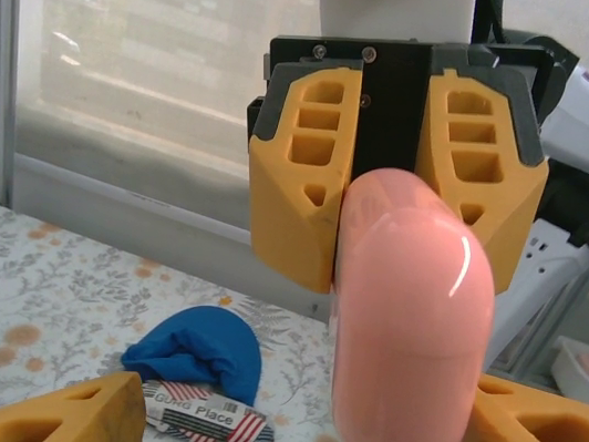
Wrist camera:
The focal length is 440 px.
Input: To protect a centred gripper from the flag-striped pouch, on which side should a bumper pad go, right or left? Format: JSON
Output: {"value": "left"}
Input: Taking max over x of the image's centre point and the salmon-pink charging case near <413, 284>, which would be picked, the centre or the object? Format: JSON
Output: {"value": "the object"}
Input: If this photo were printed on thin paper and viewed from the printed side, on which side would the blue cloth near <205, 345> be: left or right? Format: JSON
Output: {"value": "left"}
